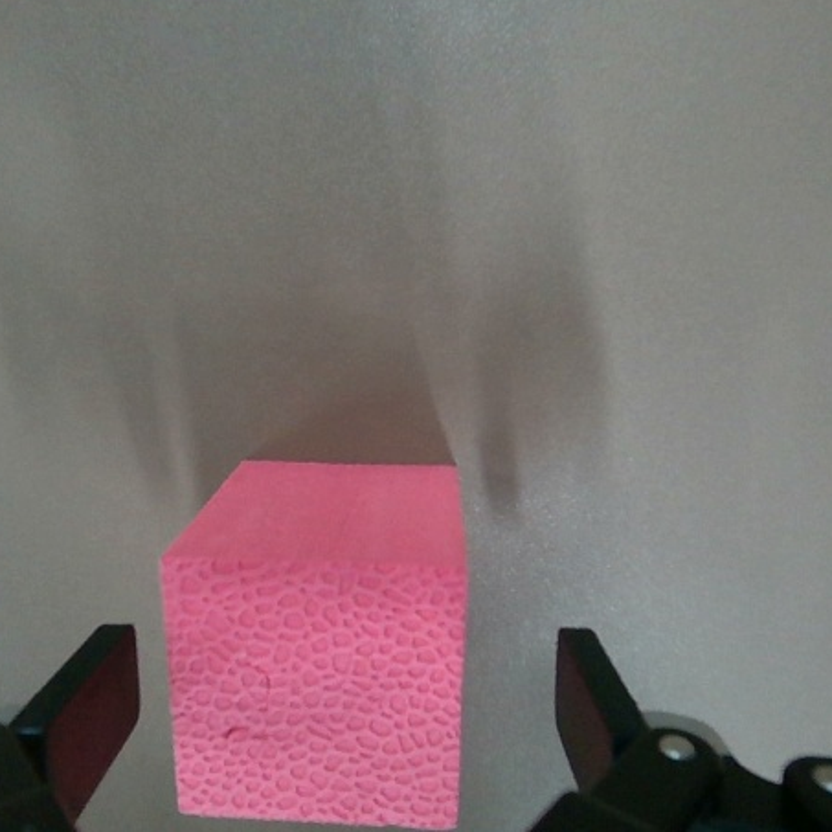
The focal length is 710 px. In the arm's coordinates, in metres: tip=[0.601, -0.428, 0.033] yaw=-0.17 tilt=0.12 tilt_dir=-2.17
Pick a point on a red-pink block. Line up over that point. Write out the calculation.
Red-pink block: pixel (316, 676)
Going straight down, the gripper lands at: (346, 668)
Gap right in the image ≈ -0.003 m
Gap up in the image ≈ 0.012 m
Image right, in the arm's axes = (cos(yaw), sin(yaw)) = (cos(-0.17), sin(-0.17)) = (0.986, -0.169)
Image up, in the arm's axes = (-sin(yaw), cos(yaw)) = (0.169, 0.986)
Move = gap right × image right + gap up × image up = -0.003 × (0.986, -0.169) + 0.012 × (0.169, 0.986) = (-0.001, 0.012) m
New position = tip + move = (0.601, -0.428) + (-0.001, 0.012) = (0.600, -0.416) m
Distance to move = √((-0.001)² + 0.012²) = 0.012 m
Lined up already (within 0.02 m)? 0.012 < 0.02, so yes
